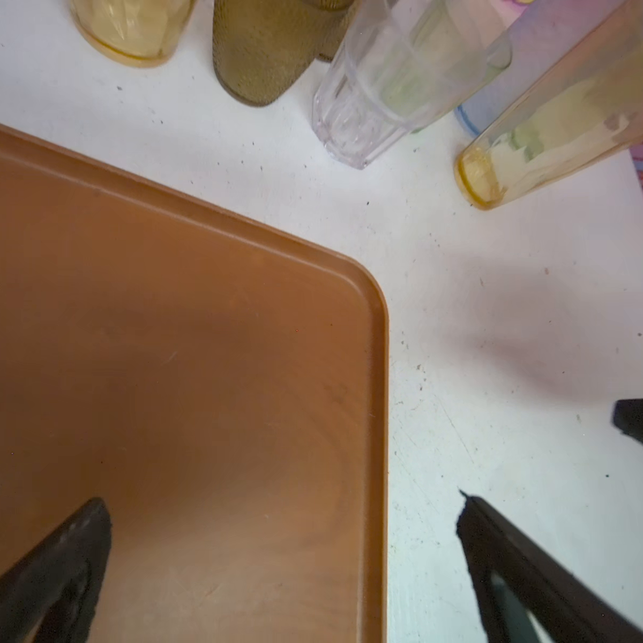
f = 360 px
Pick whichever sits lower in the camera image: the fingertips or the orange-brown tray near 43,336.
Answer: the fingertips
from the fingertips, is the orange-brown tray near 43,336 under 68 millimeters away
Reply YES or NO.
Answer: NO
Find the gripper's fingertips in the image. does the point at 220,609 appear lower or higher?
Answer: lower
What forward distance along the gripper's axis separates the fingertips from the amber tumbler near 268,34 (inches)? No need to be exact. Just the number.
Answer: 7
